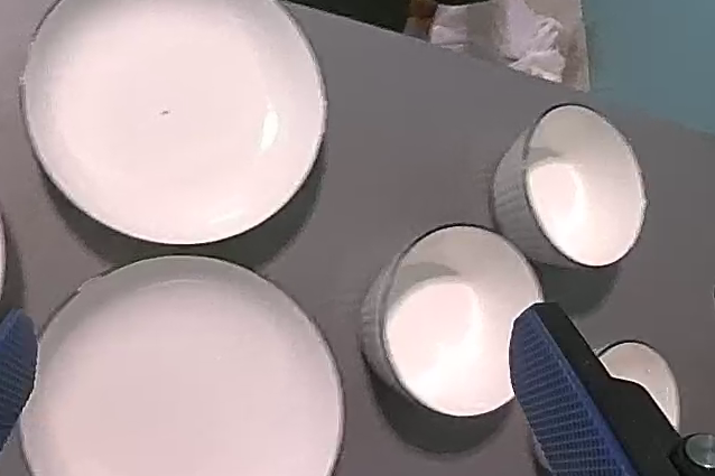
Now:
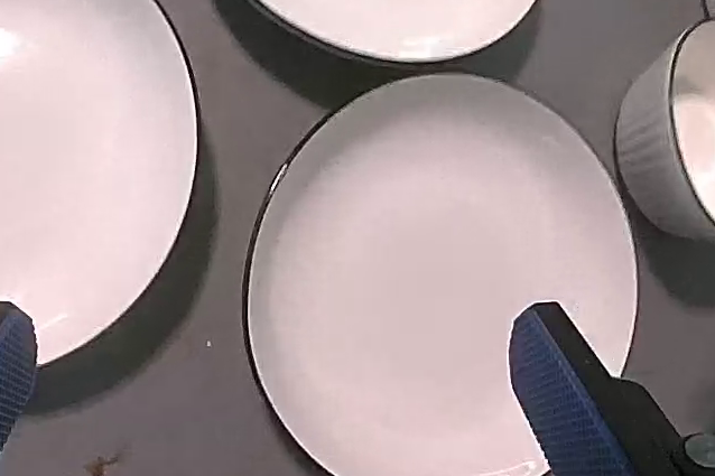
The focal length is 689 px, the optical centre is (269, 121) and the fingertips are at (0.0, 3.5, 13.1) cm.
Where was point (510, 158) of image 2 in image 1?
[250, 324]
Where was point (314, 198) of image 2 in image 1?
[82, 335]
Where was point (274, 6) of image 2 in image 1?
[70, 190]
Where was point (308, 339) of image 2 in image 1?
[72, 436]
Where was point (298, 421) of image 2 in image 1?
out of view
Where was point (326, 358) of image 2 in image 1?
[85, 452]
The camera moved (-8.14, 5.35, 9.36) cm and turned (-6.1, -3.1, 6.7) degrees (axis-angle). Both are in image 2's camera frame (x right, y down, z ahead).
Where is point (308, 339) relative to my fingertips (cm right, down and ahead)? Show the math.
Same point in image 1: (72, 436)
Lens distortion: too large to triangulate
Depth ≈ 24.2 cm
Right of the camera ≈ 1.4 cm
Down from the camera ≈ 7.9 cm
From the fingertips = (right, down, depth) − fingertips = (1.4, 7.9, 24.2) − (0.0, 3.5, 13.1) = (1.4, 4.4, 11.1) cm
Between the fingers? no
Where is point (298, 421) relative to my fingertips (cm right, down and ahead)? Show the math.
Same point in image 1: out of view, so can't triangulate
Depth ≈ 22.0 cm
Right of the camera ≈ 1.0 cm
Down from the camera ≈ 10.3 cm
From the fingertips = (right, down, depth) − fingertips = (1.0, 10.3, 22.0) − (0.0, 3.5, 13.1) = (1.0, 6.8, 8.9) cm
Between the fingers? no
